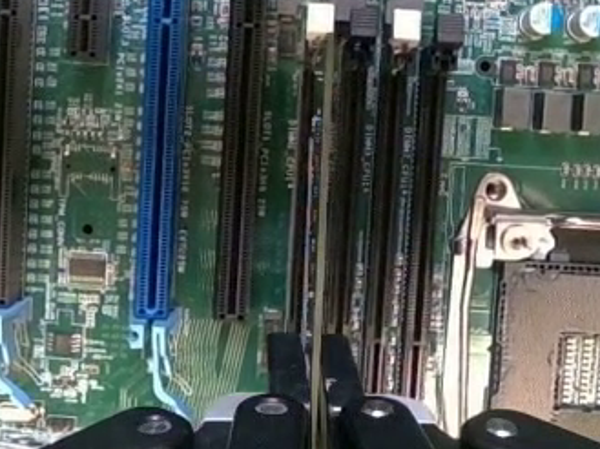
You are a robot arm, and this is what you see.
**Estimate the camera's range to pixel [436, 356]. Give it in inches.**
It's 7.8 in away.

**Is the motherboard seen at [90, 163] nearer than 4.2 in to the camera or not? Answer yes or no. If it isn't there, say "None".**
no

